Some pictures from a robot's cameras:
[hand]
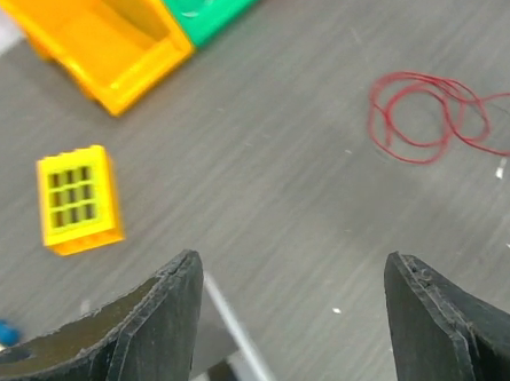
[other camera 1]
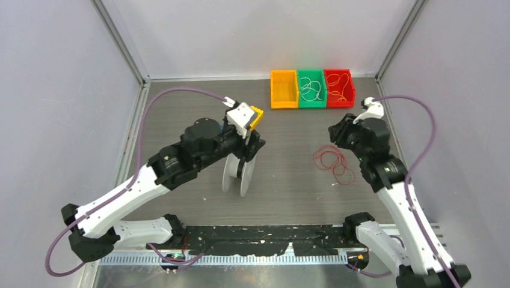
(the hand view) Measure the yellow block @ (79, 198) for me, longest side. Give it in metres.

Roughly 0.102 metres.

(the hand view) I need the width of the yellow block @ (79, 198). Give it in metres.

Something like 0.070 metres.

